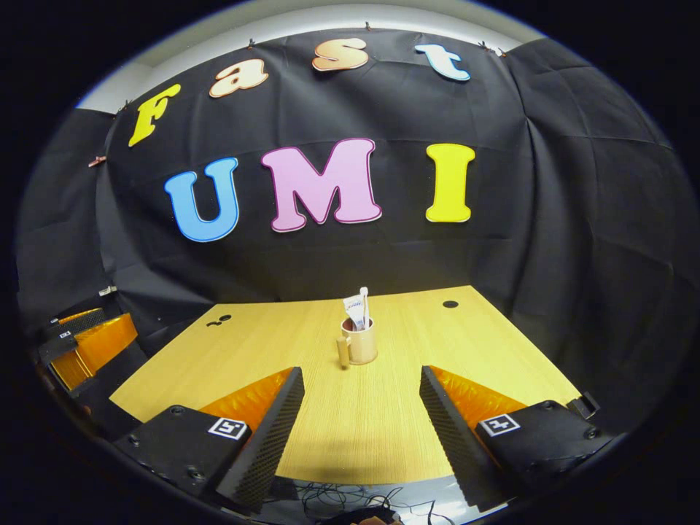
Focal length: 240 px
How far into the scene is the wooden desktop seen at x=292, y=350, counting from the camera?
569 millimeters.
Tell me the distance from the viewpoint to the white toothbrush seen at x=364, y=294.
532 millimeters.
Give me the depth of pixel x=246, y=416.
80 millimeters.
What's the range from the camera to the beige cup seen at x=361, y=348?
503 millimeters.
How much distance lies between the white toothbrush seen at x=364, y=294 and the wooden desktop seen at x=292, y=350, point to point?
261 millimeters.
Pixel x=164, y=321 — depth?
781 millimeters.
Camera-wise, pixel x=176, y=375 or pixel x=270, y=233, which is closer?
Pixel x=176, y=375.
